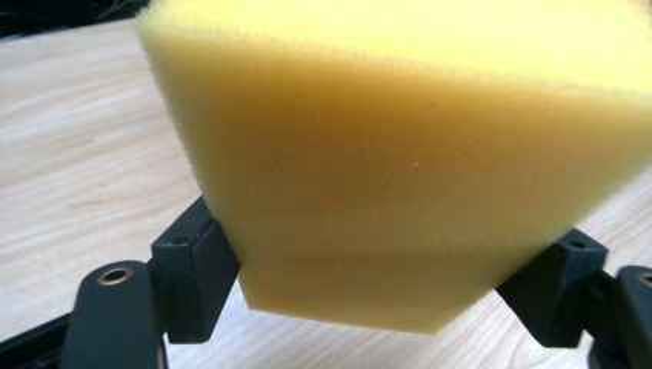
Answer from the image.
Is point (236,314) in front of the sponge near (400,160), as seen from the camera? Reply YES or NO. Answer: NO.
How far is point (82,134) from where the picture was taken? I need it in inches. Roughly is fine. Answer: Around 10 inches.
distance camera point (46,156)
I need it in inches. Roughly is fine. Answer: Around 9 inches.
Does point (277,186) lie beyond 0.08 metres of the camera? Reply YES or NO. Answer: NO.
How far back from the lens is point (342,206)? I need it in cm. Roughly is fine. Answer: Around 6 centimetres.
